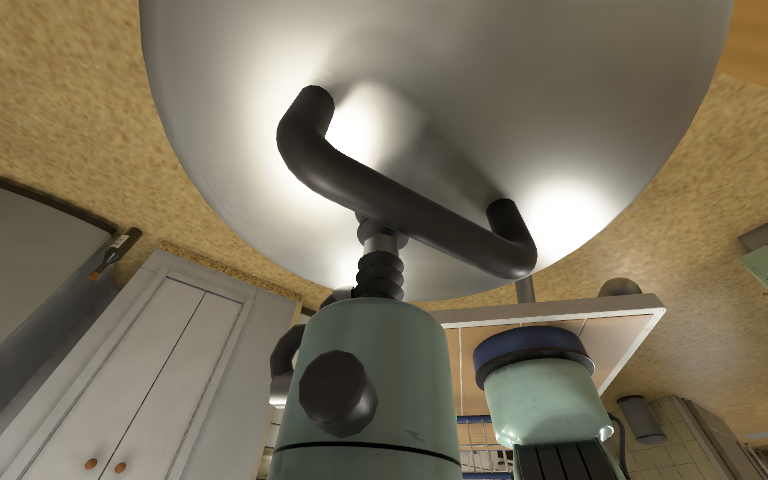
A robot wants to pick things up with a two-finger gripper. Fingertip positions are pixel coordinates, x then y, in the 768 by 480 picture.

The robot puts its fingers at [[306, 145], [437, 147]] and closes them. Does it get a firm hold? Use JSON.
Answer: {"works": false, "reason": "finger_hits_object"}

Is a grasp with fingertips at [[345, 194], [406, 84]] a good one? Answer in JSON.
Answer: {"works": true}

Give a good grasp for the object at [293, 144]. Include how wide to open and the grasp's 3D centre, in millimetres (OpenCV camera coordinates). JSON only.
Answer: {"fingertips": [[371, 227], [485, 95]], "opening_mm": 59, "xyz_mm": [12, -23, 101]}

